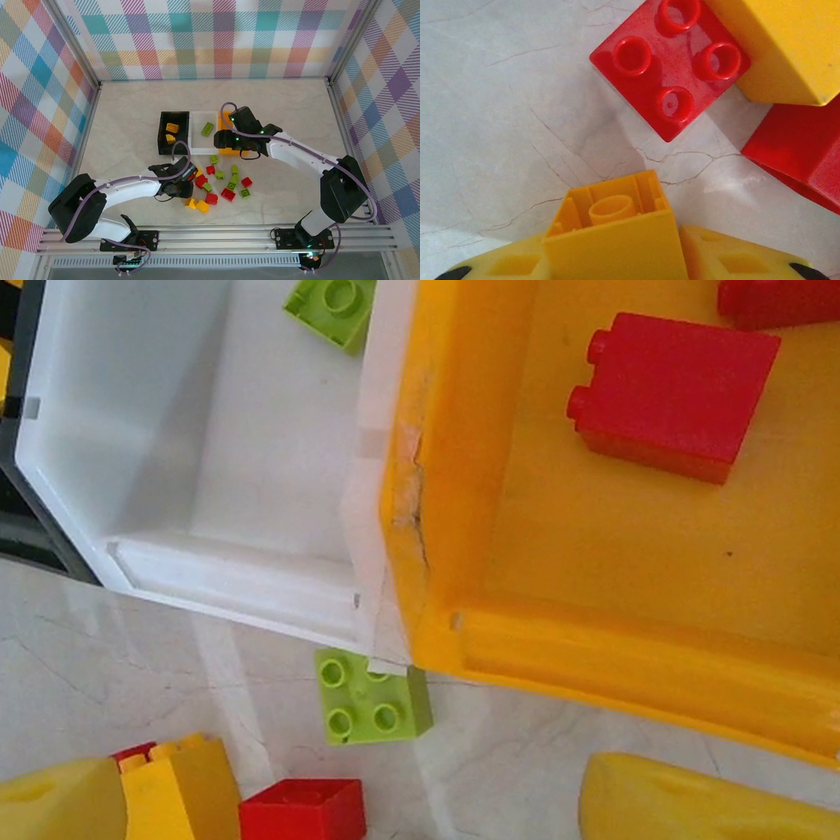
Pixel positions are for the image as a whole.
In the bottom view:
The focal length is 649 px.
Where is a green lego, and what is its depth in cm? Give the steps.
Location: (373, 698)
Edges: (321, 698), (426, 688)
Apparent span = sqrt((426 - 321)^2 + (698 - 688)^2) = 105 px
Physical span: about 3.5 cm
Distance from the camera = focal length * physical span / apparent span = 649 * 3.5 / 105 = 21.6 cm
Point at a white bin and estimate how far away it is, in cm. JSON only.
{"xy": [198, 561], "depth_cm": 20.8}
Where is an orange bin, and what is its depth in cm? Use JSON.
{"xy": [613, 642], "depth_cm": 15.5}
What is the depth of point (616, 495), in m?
0.195
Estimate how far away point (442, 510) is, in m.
0.154
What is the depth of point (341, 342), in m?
0.230
